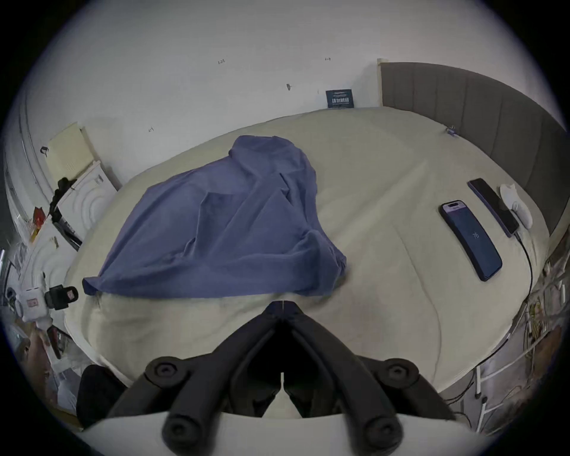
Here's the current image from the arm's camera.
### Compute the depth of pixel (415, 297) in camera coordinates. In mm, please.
Maybe 143mm.

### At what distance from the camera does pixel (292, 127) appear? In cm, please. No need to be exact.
61cm or so.

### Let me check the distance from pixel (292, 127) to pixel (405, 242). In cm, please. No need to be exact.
Around 62cm.

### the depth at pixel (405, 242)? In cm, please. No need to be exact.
About 19cm.

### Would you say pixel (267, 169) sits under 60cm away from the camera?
yes

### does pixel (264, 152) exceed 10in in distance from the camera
yes

